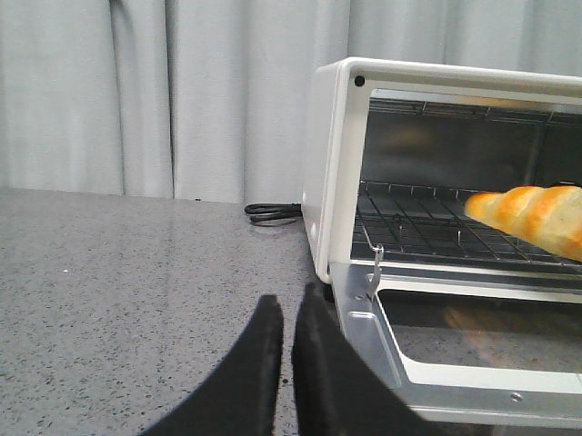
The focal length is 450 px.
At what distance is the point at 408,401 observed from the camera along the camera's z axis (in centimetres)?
22.8

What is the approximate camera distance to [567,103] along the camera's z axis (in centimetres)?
34.0

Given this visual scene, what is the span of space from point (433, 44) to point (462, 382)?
0.552 m

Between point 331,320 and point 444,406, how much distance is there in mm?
164

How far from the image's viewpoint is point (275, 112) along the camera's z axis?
0.676 metres

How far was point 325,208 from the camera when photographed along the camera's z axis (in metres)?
0.354

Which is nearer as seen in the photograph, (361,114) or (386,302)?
(361,114)

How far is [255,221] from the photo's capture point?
1.945ft

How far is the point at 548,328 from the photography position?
1.239ft

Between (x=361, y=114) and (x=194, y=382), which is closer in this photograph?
(x=194, y=382)

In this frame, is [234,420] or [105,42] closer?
[234,420]

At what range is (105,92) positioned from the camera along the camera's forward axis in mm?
640

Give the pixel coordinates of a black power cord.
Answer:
[271,212]

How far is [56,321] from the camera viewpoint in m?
0.332

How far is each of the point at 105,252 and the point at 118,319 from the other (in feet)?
0.467

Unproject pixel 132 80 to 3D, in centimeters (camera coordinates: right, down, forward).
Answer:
(-22.8, -17.1, 64.6)

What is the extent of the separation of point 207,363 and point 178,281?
12.9cm

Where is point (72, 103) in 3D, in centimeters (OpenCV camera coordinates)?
(-31.1, -13.8, 64.2)
